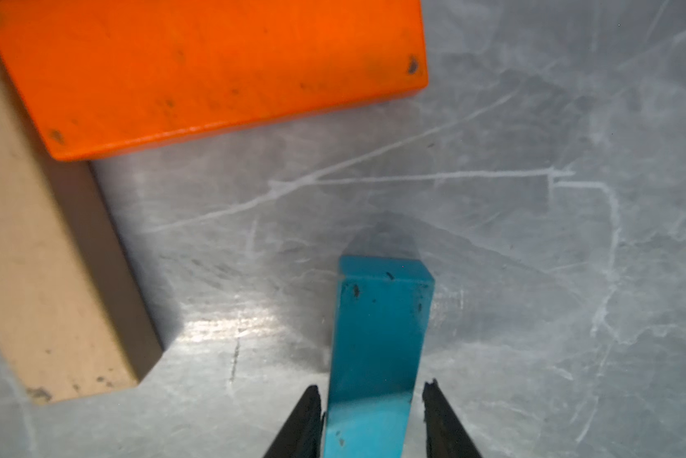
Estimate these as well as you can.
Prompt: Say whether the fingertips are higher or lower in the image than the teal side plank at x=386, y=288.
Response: Lower

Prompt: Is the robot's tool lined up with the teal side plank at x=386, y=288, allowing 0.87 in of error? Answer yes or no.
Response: No

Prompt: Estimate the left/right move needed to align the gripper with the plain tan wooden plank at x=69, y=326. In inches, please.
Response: 3.3 to the left

